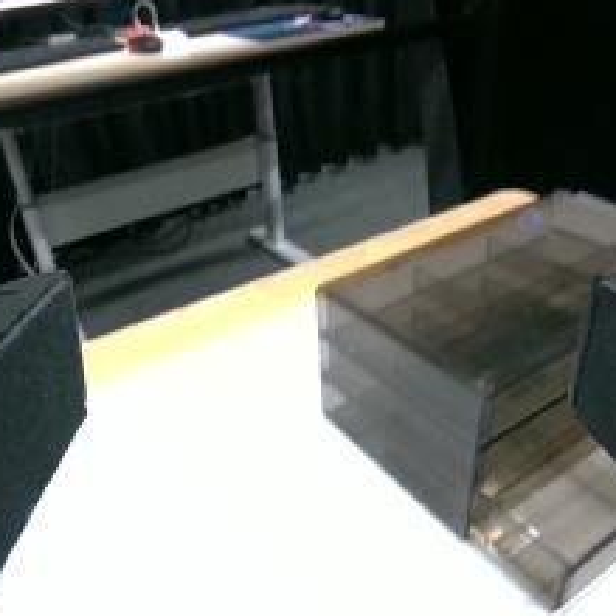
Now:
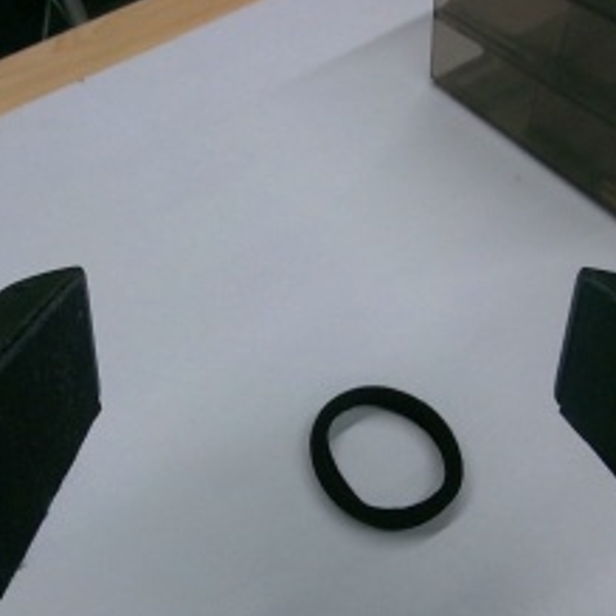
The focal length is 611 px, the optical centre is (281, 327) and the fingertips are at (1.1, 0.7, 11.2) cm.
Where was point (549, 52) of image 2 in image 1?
[381, 407]
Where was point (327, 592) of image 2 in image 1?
out of view
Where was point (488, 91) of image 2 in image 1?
[358, 424]
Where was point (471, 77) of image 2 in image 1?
[347, 414]
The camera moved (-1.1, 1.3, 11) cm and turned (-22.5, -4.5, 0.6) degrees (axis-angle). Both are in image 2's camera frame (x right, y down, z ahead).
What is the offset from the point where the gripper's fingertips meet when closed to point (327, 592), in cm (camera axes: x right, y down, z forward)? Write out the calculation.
Same point in image 1: out of view, so can't triangulate
Depth ≈ 16.9 cm
Right of the camera = (x - centre x) · depth / focal length = (327 - 281) · 16.9 / 611 = 1.3 cm
Down from the camera = (y - centre y) · depth / focal length = (592 - 327) · 16.9 / 611 = 7.3 cm
From the fingertips = (right, down, depth) - fingertips = (1.3, 7.3, 16.9) - (1.1, 0.7, 11.2) = (0.2, 6.6, 5.7) cm
Is that point where the fingertips would close? no
